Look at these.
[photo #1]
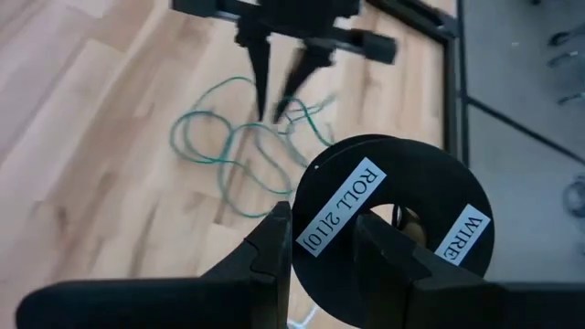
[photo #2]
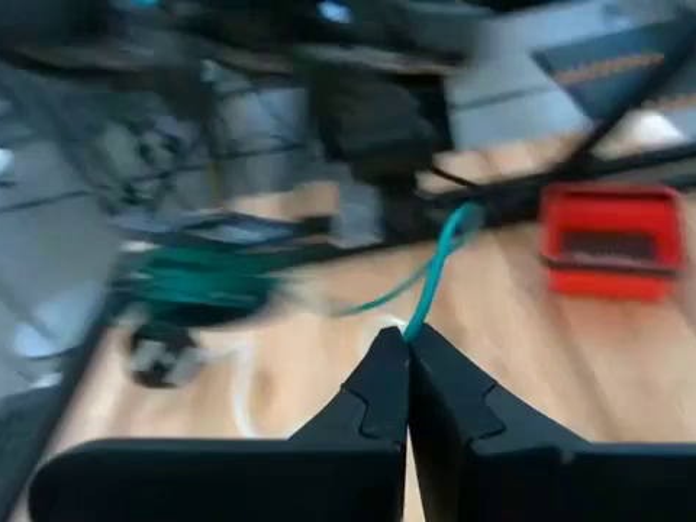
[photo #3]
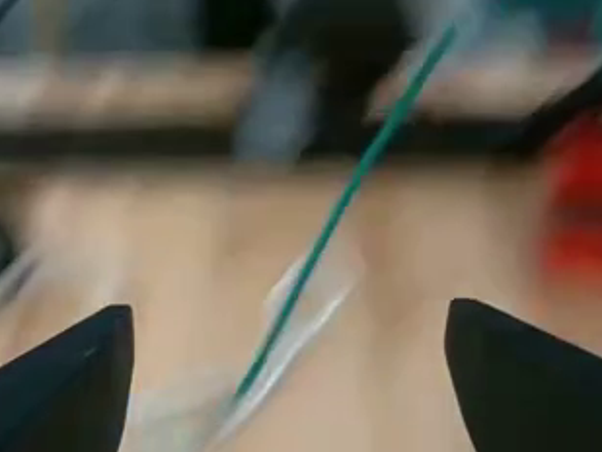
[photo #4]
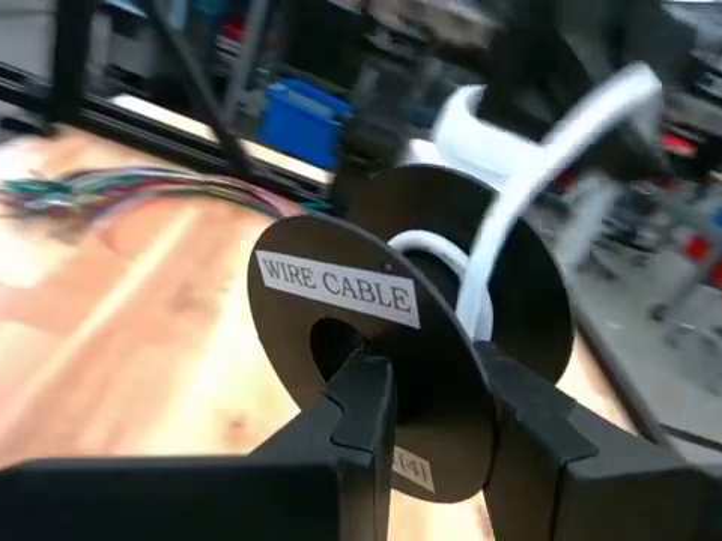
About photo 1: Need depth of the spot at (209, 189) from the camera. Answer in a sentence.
The spot at (209, 189) lies at roughly 37.0 cm from the camera.
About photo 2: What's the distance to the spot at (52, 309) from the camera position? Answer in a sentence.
The photo places the spot at (52, 309) at a depth of 191.4 cm.
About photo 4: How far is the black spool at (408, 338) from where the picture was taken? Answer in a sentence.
The distance from the camera to the black spool at (408, 338) is 9.0 cm.
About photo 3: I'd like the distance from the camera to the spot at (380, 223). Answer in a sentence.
The spot at (380, 223) lies at roughly 46.9 cm from the camera.
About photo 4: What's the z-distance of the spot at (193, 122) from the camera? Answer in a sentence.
In camera coordinates, the spot at (193, 122) has a depth of 74.4 cm.
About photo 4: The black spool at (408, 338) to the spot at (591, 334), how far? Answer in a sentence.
The 3D distance between the black spool at (408, 338) and the spot at (591, 334) comes to 64.3 cm.
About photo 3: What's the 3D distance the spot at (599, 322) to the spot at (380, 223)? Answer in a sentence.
The distance from the spot at (599, 322) to the spot at (380, 223) is 15.3 cm.
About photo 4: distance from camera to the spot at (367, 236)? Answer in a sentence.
The estimated depth of the spot at (367, 236) from the camera is 8.8 cm.
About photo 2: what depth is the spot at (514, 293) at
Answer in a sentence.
The depth of the spot at (514, 293) is 44.6 cm.
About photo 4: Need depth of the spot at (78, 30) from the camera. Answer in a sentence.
From the lens, the spot at (78, 30) is about 56.6 cm away.
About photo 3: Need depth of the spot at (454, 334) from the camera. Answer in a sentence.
Along the camera's viewing axis, the spot at (454, 334) is 11.0 cm out.
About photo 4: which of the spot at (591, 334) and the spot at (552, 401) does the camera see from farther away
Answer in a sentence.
Between the spot at (591, 334) and the spot at (552, 401), the more distant from the lens is the spot at (591, 334).
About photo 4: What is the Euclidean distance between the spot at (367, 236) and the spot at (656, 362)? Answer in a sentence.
As the crow flies, the spot at (367, 236) to the spot at (656, 362) is 306.6 cm.
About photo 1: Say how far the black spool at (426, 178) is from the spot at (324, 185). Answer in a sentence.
The estimated distance from the spot at (324, 185) to the black spool at (426, 178) is 3.6 cm.
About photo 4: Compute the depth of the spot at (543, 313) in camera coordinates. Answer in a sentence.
The spot at (543, 313) is at a depth of 11.3 cm.
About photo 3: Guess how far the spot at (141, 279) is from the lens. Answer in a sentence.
The spot at (141, 279) lies at roughly 42.2 cm from the camera.
